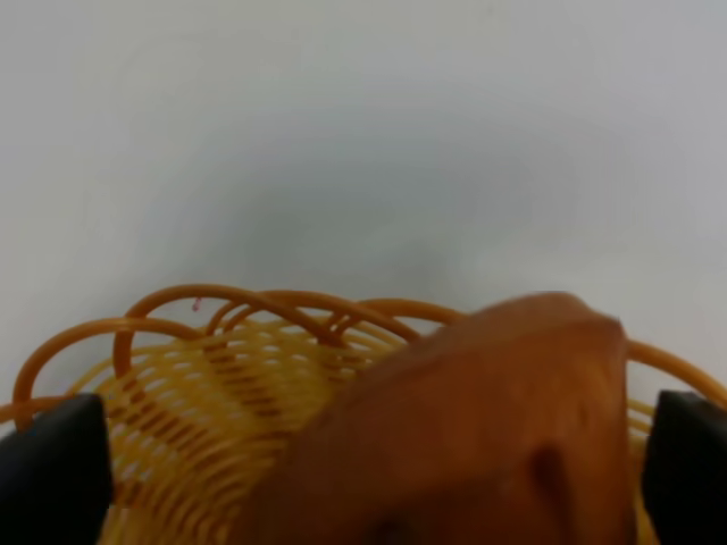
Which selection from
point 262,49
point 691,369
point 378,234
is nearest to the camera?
point 691,369

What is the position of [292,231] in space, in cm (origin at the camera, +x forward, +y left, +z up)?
(20.4, 2.0, 1.4)

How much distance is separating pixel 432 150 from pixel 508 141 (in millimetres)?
22

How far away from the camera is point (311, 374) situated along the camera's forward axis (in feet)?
0.56

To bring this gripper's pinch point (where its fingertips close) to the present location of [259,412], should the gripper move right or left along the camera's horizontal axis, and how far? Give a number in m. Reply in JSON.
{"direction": "left", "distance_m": 0.030}

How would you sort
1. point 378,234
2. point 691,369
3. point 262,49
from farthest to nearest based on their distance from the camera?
point 262,49 → point 378,234 → point 691,369

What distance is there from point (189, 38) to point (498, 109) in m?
0.11

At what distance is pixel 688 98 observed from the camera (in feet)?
0.63

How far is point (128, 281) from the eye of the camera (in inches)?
8.28

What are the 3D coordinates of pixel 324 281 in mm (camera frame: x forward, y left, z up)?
(197, 10, -1)

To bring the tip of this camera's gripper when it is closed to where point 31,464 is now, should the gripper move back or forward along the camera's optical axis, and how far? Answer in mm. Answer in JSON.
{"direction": "back", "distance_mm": 24}

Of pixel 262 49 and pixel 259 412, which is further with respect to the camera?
pixel 262 49

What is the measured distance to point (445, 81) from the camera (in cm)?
21.1

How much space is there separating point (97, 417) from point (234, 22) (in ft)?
0.52

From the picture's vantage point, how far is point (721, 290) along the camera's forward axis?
173 mm

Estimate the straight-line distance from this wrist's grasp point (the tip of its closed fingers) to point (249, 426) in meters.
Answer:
0.07

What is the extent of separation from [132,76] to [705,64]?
18.0cm

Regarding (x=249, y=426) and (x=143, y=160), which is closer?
(x=249, y=426)

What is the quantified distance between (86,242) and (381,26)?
0.382 ft

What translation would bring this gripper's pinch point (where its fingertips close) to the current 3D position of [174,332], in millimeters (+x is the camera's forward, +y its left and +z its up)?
(40, 48, 18)

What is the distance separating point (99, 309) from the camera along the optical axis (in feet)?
0.69

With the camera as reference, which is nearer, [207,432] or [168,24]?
[207,432]

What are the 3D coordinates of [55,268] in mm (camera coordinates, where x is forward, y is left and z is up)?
(217, 96, 3)

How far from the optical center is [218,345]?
0.17 meters

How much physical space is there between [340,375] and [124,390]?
52 mm

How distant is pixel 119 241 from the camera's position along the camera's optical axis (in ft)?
0.71

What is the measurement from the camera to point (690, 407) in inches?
4.39
